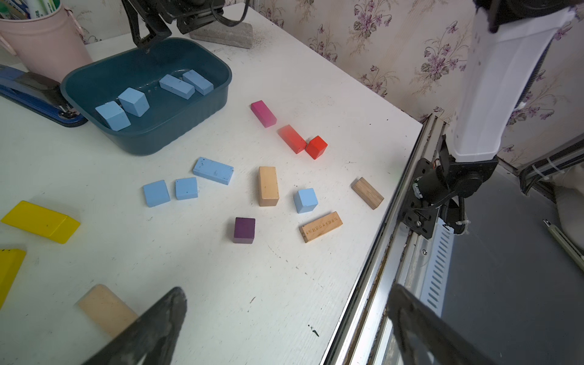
### Could you tell me the width of the blue cube near (305,198)?
(A) 3.9cm
(B) 2.5cm
(A) 3.9cm

### I need the actual distance from the pink pen bucket near (45,41) to the blue cube near (305,198), not the on-screen one.
(A) 45.5cm
(B) 24.3cm
(C) 13.0cm
(D) 6.9cm
(A) 45.5cm

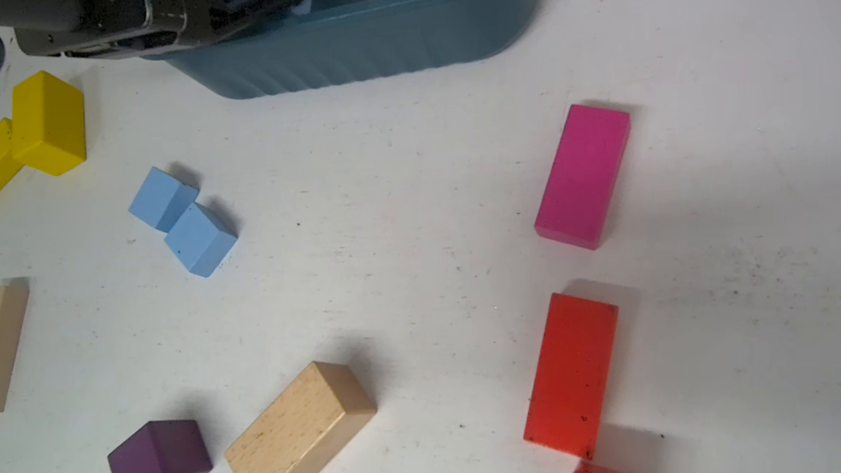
### Could you tell me the width of the magenta block near (572,215)?
(A) 0.3cm
(B) 1.3cm
(C) 0.6cm
(D) 3.0cm
(D) 3.0cm

### I need the actual distance from the blue cube near (200,239) to the dark teal rounded plastic tub near (454,16), not the on-screen one.
(A) 11.6cm
(B) 18.2cm
(B) 18.2cm

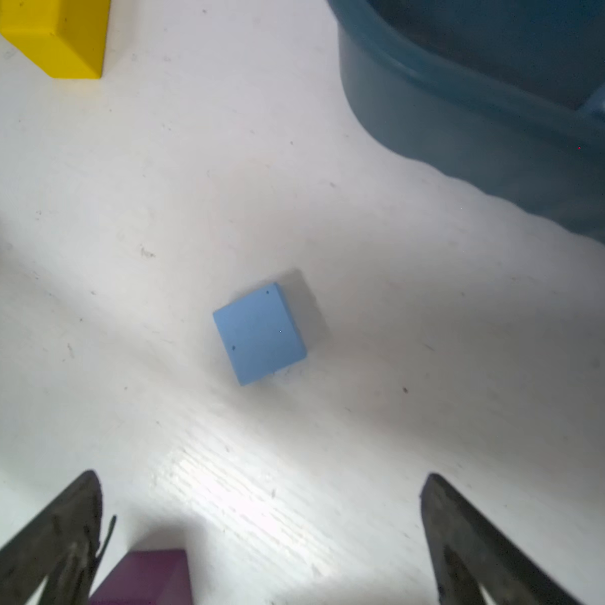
### I need the actual distance from the magenta block near (147,578) to the blue cube near (255,322), not the on-screen one.
(A) 10.2cm
(B) 5.8cm
(A) 10.2cm

